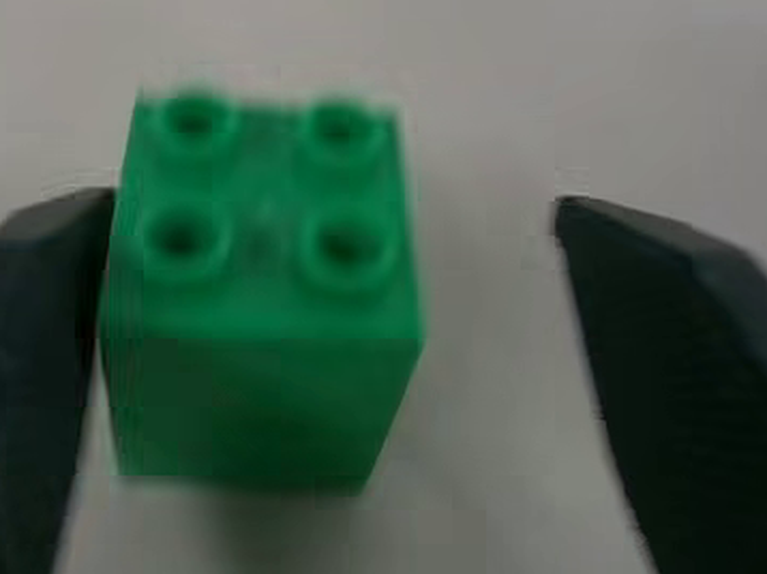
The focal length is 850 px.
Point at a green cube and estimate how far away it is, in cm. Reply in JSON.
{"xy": [264, 285], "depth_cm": 8.8}
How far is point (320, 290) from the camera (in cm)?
8.6
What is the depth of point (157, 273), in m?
0.086
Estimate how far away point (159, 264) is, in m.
0.087
